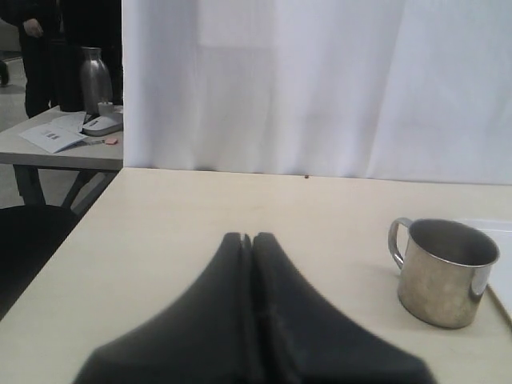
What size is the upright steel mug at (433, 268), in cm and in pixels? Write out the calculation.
Real size: about 10.8 cm
Opposite edges: (414, 316), (453, 221)
Apparent size = sqrt((453 - 414)^2 + (316 - 221)^2) = 103 px
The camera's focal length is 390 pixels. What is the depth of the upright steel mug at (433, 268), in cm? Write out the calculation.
Depth = focal length * real size / apparent size = 390 * 10.8 / 103 = 40.9 cm
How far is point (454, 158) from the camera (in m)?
0.688
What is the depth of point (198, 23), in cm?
59.7
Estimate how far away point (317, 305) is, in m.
0.076
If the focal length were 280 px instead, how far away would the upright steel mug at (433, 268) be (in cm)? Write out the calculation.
Depth = focal length * real size / apparent size = 280 * 10.8 / 103 = 29.4 cm
